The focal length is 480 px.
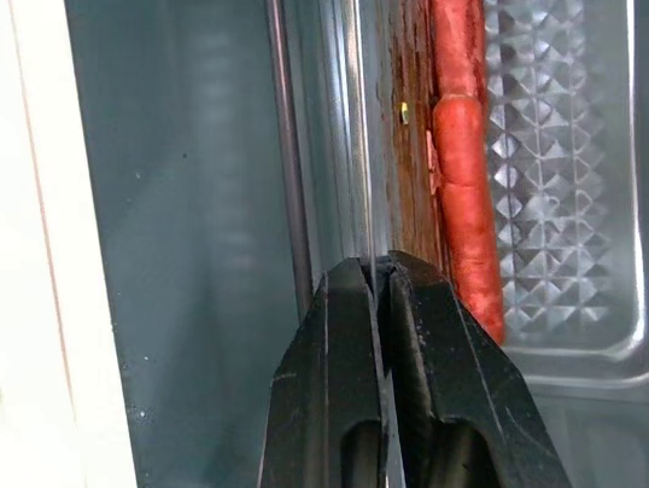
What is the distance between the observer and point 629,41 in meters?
0.197

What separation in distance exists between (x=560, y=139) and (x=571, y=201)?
2.7 cm

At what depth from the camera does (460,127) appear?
0.501ft

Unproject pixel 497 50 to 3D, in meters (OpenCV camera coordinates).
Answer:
(0.077, -0.086, 0.209)

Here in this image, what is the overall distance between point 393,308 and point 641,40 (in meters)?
0.193

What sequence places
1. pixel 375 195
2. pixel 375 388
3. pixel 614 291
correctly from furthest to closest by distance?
pixel 614 291 → pixel 375 195 → pixel 375 388

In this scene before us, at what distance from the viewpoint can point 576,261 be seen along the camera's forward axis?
211mm

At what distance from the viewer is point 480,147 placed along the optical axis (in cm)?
15.6

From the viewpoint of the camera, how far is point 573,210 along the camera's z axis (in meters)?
0.209

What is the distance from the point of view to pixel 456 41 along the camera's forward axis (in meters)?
0.159

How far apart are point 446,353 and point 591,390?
187 mm

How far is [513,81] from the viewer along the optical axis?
0.208 metres

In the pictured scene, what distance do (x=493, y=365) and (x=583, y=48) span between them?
0.625 feet

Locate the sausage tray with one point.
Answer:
[393, 135]

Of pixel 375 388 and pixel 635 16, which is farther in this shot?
pixel 635 16

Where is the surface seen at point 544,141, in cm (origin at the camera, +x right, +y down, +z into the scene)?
(9.7, -4.5, 20.8)

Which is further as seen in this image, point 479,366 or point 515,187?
point 515,187

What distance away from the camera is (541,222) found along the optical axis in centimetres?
21.2
